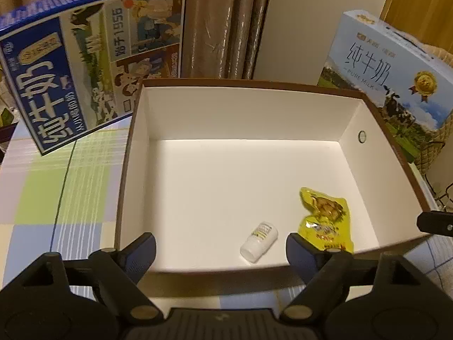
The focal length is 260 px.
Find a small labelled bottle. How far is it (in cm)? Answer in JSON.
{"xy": [264, 235], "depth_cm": 30.8}
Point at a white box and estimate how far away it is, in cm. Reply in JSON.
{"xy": [221, 157], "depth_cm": 40.1}
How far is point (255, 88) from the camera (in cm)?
34.4
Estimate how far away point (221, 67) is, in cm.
136.5
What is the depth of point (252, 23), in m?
1.175
